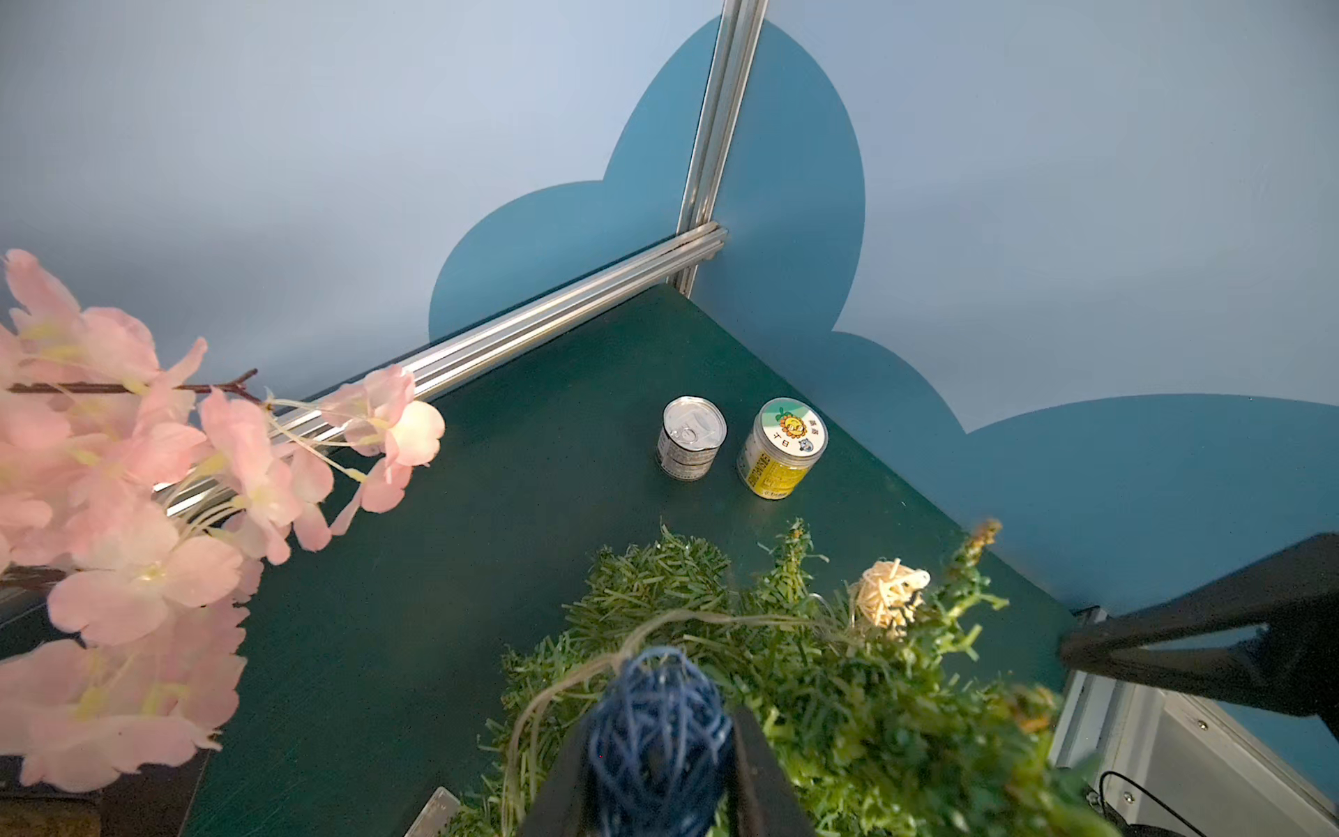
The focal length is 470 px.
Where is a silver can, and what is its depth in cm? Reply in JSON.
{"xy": [690, 443], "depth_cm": 52.6}
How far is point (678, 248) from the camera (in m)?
0.653
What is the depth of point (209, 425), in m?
0.147
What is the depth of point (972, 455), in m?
0.586
